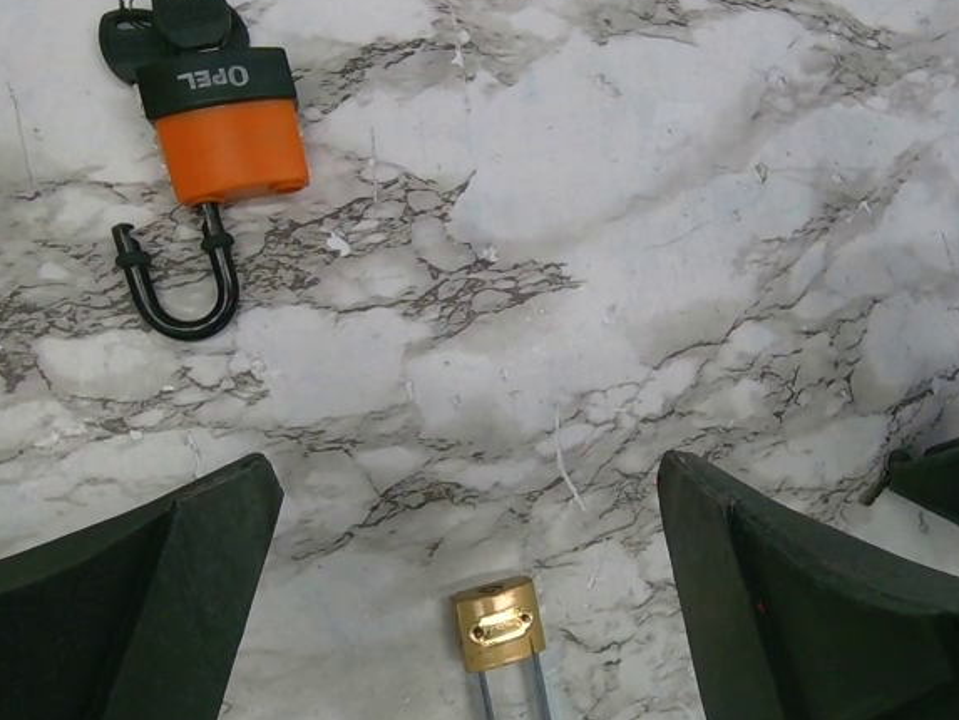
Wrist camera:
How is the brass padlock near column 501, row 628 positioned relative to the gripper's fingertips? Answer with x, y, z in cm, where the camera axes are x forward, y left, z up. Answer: (8.0, -0.8, -6.6)
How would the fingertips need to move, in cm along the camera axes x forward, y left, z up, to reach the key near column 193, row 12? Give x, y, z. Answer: (5.5, 8.9, 13.6)
